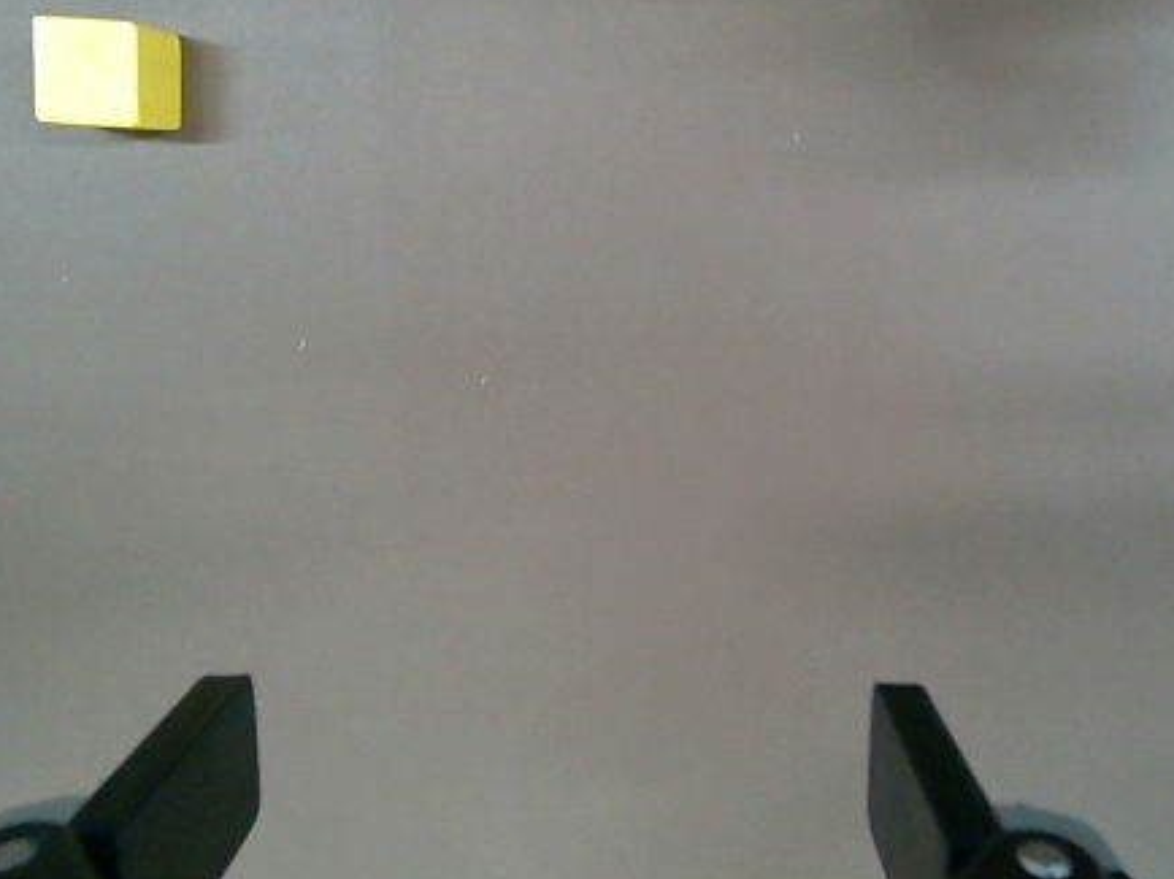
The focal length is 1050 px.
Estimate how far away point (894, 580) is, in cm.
56.8
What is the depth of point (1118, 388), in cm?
55.0
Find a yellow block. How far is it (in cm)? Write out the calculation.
Location: (104, 68)
Edge pixels: (106, 20), (106, 125)
Apparent size = 125 - 20 = 105 px
True size ≈ 4.8 cm
Distance from the camera = focal length * true size / apparent size = 1050 * 4.8 / 105 = 48.0 cm
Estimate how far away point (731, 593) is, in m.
0.571
